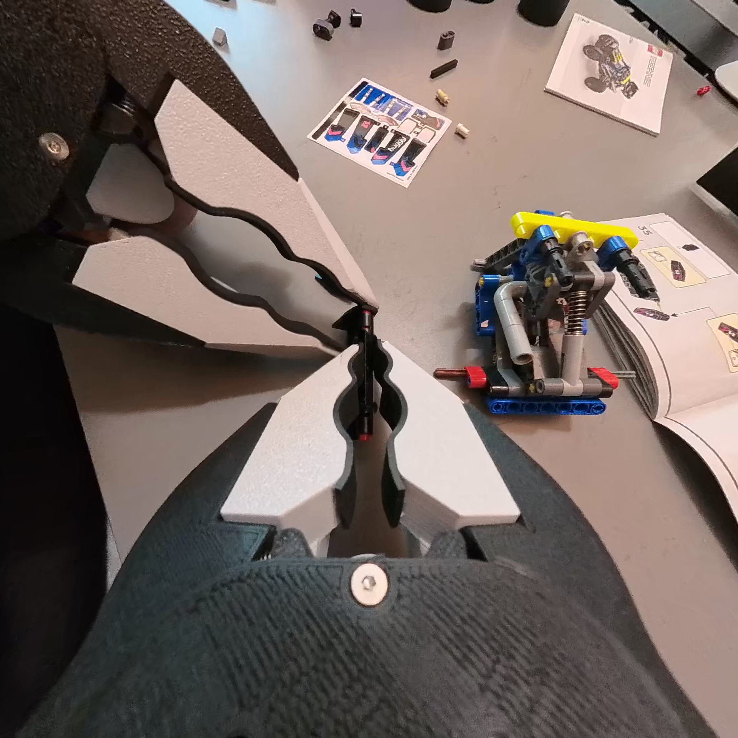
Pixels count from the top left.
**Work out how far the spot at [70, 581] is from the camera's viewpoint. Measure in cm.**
About 12.9 centimetres.

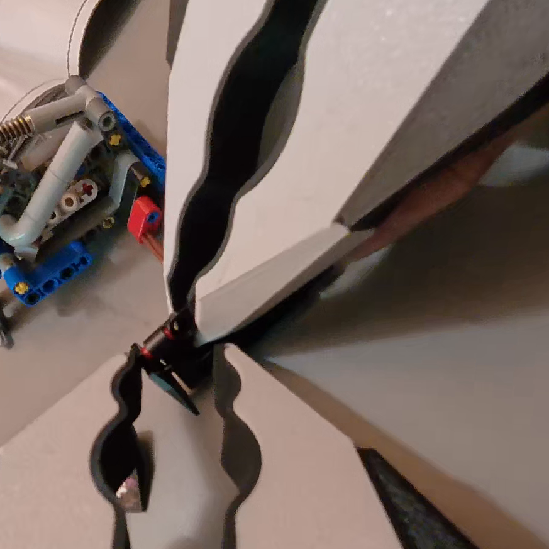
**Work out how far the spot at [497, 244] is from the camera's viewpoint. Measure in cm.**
About 15.3 centimetres.

